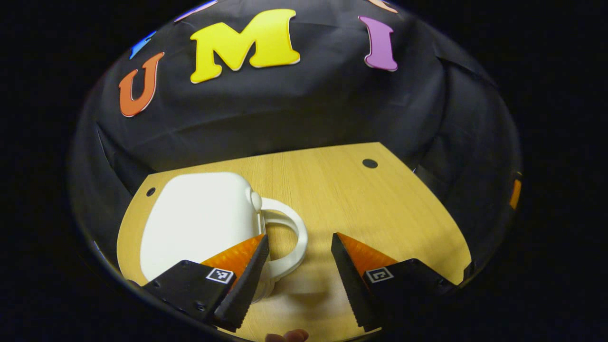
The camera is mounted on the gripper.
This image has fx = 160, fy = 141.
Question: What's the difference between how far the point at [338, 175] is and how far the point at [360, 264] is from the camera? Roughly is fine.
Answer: approximately 337 millimetres

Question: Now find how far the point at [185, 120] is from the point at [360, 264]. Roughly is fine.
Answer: approximately 578 millimetres

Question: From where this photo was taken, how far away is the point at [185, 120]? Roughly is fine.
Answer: approximately 357 millimetres

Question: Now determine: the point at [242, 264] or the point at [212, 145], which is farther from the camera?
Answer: the point at [212, 145]

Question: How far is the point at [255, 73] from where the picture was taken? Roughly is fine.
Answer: approximately 325 millimetres

